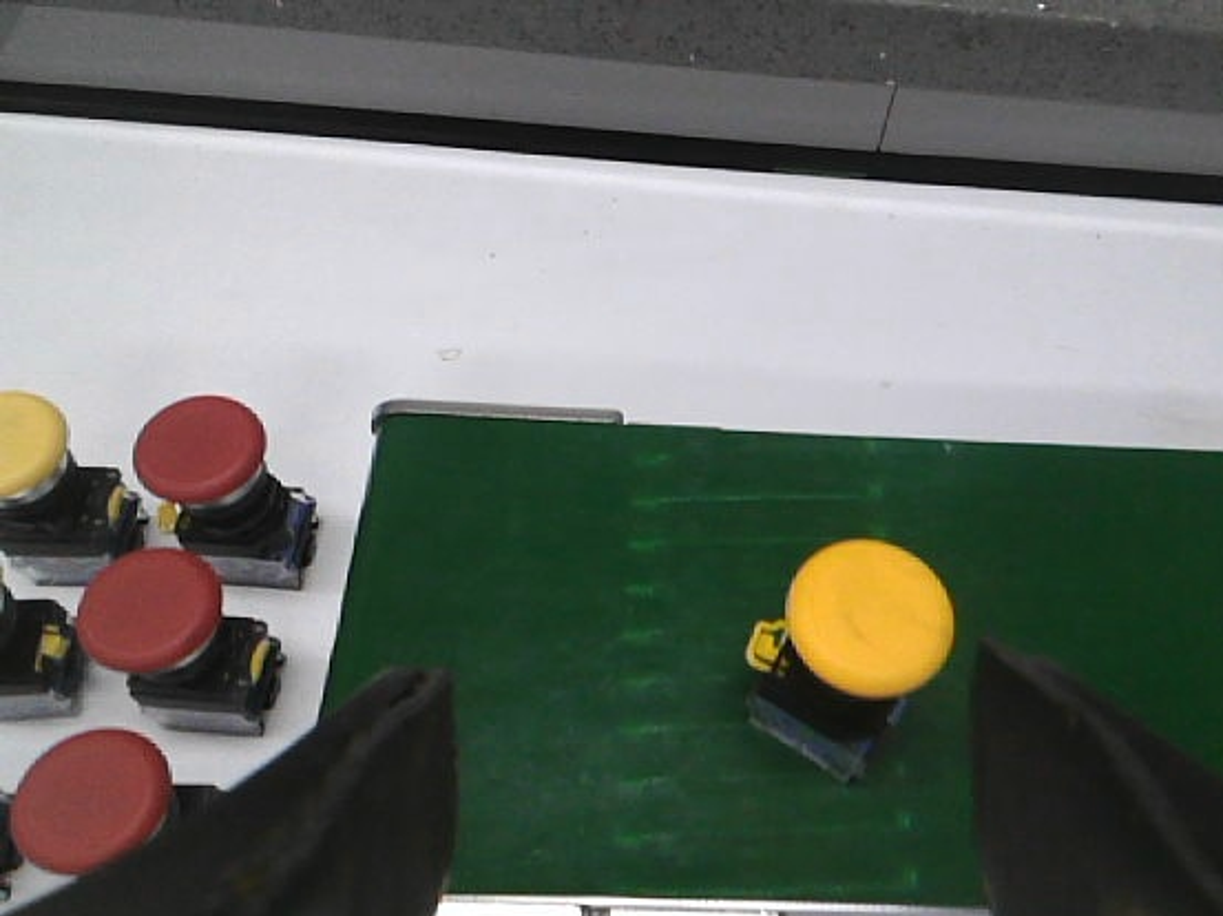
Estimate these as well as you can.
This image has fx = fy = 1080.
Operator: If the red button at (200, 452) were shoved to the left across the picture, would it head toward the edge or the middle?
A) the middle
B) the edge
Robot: B) the edge
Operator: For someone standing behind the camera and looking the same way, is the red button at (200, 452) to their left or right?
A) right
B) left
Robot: B) left
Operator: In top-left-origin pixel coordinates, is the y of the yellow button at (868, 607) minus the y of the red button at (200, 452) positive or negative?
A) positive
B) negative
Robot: A) positive
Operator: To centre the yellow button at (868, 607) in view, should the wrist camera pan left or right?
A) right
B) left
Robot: A) right
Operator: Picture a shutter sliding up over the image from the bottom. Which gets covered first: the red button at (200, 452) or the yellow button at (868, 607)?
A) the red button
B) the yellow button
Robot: B) the yellow button
